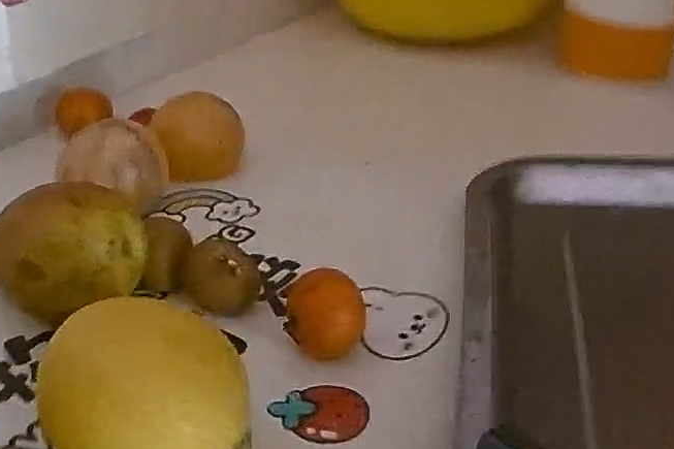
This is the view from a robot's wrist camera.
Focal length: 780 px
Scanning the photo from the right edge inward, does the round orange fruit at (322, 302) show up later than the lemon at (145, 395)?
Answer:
no
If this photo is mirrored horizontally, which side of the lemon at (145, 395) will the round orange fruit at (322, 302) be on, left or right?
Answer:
left
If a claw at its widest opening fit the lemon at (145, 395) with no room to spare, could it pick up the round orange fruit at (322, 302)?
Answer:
yes
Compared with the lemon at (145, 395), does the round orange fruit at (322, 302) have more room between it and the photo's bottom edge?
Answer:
yes
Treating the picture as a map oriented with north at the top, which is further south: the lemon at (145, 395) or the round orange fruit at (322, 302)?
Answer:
the lemon
